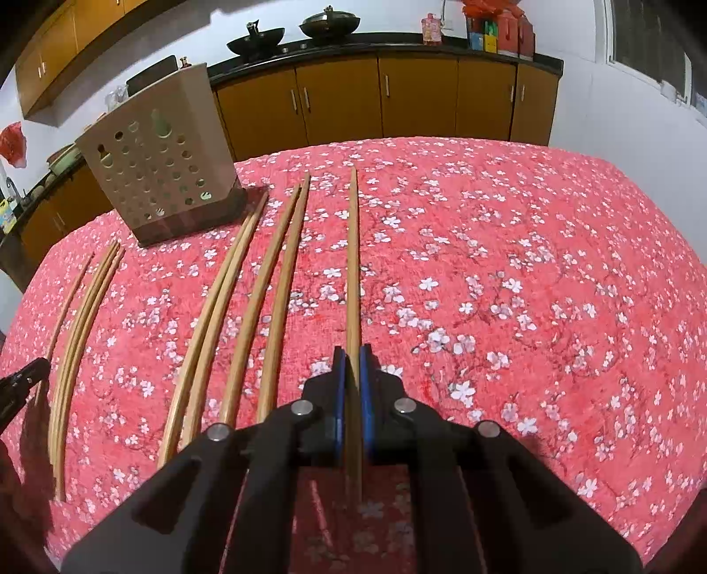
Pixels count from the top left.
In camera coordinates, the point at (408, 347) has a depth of 13 centimeters.
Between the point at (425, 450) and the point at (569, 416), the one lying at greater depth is the point at (569, 416).
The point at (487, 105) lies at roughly 110 centimeters from the camera.
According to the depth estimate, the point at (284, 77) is 91 centimeters from the camera.
